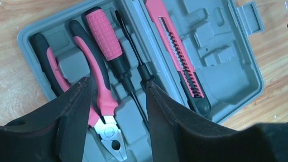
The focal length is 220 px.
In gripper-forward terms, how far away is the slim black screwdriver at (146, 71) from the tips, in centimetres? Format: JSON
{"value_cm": 6.5}
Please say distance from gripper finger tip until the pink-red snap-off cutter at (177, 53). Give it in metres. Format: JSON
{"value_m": 0.132}
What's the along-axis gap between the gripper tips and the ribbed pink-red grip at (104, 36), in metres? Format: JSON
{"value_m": 0.079}
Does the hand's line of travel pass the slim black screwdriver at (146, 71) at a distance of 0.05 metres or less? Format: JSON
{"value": false}
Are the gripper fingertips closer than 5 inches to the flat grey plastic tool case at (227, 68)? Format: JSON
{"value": false}
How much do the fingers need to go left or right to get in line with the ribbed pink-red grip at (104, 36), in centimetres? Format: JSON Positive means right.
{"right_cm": -1.6}
